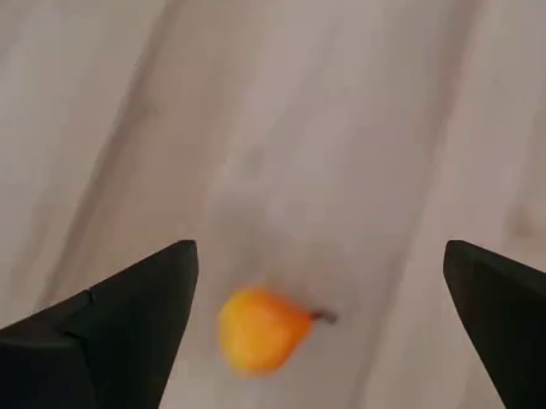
what depth is the yellow fruit at

Approximately 0.141 m.

How wide is the yellow fruit from the gripper's point of view?

Maybe 0.030 m.

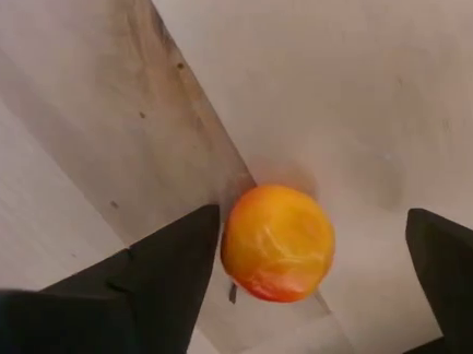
what depth is the tiny orange-red fruit at

Approximately 0.091 m.

How wide is the tiny orange-red fruit from the gripper's point of view?

Maybe 0.030 m.

